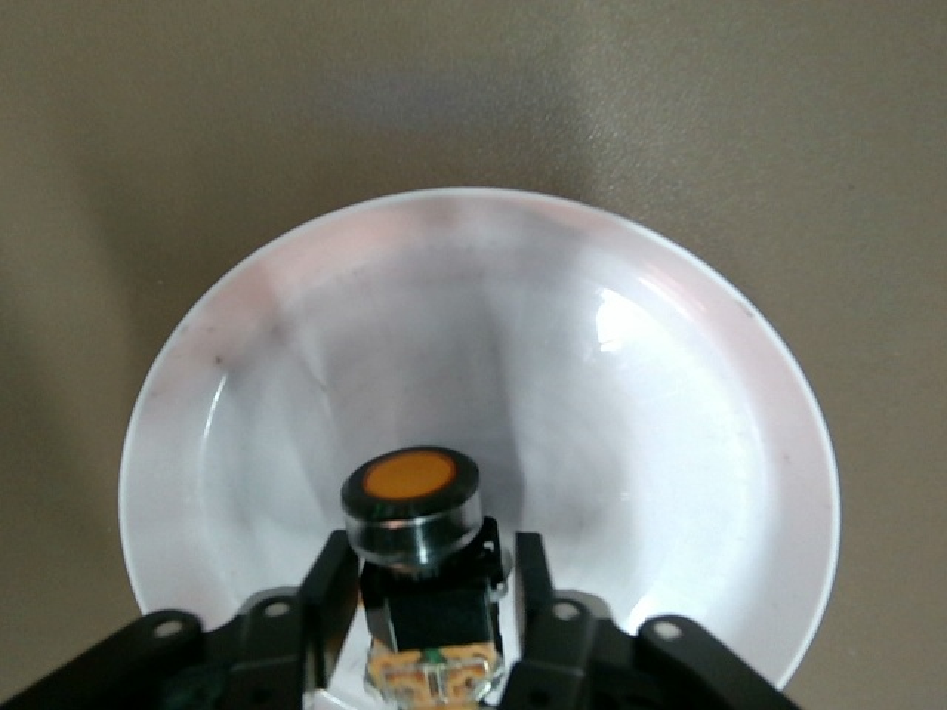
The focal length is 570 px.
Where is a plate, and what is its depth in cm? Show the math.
Pixel: (524, 332)
Endpoints: (143, 386), (832, 457)
Apparent size = √((832 - 143)² + (457 - 386)²) = 693 px
True size ≈ 17.3 cm
Distance from the camera = focal length × true size / apparent size = 570 × 17.3 / 693 = 14.2 cm
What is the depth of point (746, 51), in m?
0.13
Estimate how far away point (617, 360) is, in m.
0.14
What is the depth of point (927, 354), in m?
0.15
